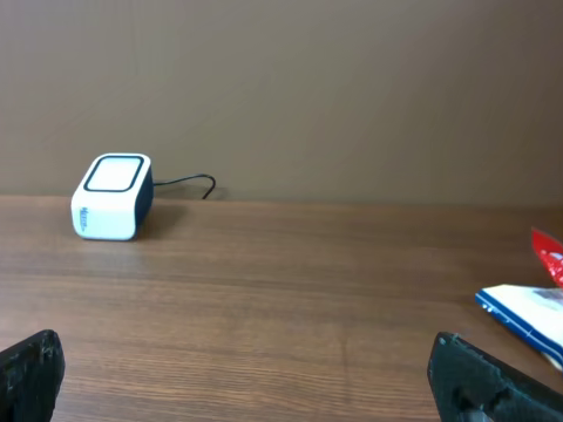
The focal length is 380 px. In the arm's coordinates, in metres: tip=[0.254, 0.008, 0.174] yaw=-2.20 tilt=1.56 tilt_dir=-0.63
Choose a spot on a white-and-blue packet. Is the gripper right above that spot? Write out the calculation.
White-and-blue packet: at (548, 322)
Spot straight below the gripper: below the picture
Offset right in the picture ≈ 0.257 m
Offset up in the picture ≈ 0.182 m
Picture right, in the arm's axes = (cos(yaw), sin(yaw)) = (cos(-2.20), sin(-2.20)) = (-0.589, -0.808)
Picture up, in the arm's axes = (-sin(yaw), cos(yaw)) = (0.808, -0.589)
Move = offset right · picture right + offset up · picture up = 0.257 · (-0.589, -0.808) + 0.182 · (0.808, -0.589) = (-0.004, -0.315) m
New position = tip + move = (0.254, 0.008) + (-0.004, -0.315) = (0.250, -0.307) m
Length of the move = √((-0.004)² + (-0.315)²) = 0.315 m
Lined up (within 0.02 m)? 0.315 ≥ 0.02, so no
